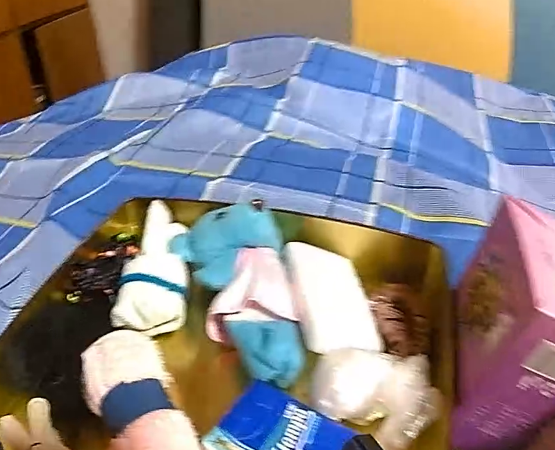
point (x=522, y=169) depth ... 63 centimeters
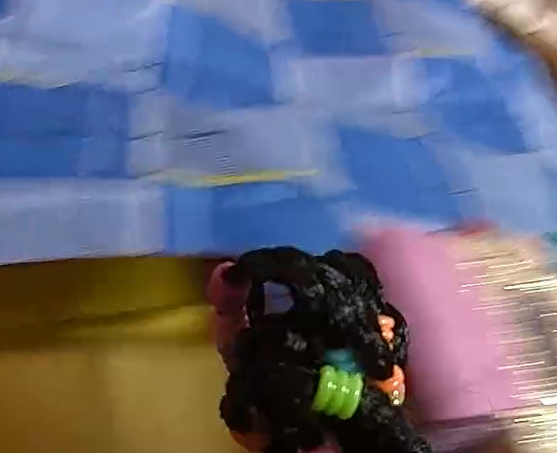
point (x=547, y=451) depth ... 21 centimeters
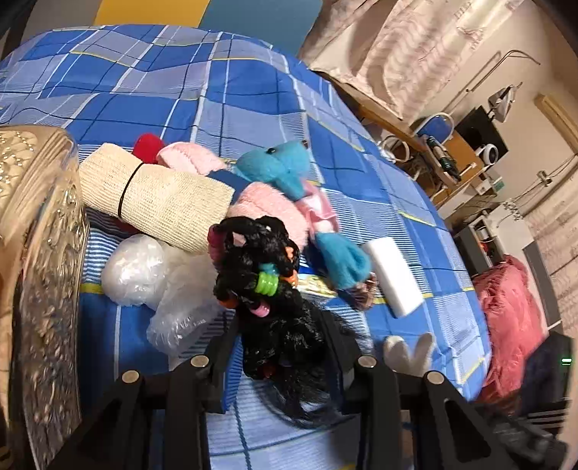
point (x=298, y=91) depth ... 38 centimeters
